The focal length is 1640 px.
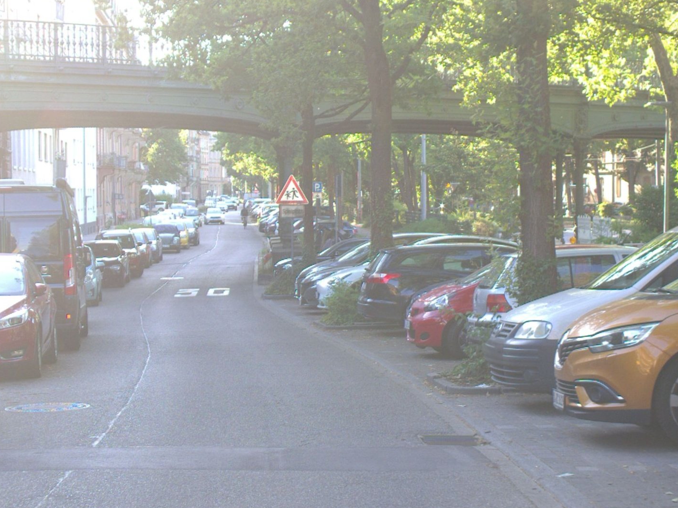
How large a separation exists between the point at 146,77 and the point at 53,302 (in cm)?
2908

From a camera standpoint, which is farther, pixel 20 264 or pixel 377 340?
pixel 377 340

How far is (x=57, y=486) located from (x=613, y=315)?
445cm

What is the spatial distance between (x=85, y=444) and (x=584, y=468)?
12.2 feet

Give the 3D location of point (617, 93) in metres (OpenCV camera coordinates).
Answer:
(9.08, -5.19, 53.78)

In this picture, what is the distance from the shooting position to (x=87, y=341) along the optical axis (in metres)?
24.3

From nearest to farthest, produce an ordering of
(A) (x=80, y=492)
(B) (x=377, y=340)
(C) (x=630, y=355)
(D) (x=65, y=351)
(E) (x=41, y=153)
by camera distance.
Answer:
1. (A) (x=80, y=492)
2. (C) (x=630, y=355)
3. (D) (x=65, y=351)
4. (B) (x=377, y=340)
5. (E) (x=41, y=153)

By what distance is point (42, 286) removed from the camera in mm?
19563

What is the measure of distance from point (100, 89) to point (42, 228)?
24.3 meters

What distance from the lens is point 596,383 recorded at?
11.8 meters

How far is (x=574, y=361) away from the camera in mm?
12247

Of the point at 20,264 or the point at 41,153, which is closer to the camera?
the point at 20,264

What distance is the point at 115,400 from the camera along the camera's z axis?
15561 mm

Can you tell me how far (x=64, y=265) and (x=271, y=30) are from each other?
1139 cm

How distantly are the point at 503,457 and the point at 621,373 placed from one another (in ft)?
3.36

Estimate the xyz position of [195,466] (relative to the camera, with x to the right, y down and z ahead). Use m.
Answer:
(-0.97, 1.43, 11.05)

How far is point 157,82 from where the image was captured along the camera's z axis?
4851 centimetres

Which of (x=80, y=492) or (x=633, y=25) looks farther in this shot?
(x=633, y=25)

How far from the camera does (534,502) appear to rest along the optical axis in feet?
31.8

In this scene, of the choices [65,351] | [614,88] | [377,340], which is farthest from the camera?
[614,88]

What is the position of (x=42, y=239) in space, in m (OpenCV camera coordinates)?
(-4.31, -0.21, 23.67)

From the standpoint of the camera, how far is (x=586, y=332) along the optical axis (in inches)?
485

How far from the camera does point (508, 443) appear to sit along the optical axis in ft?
41.0
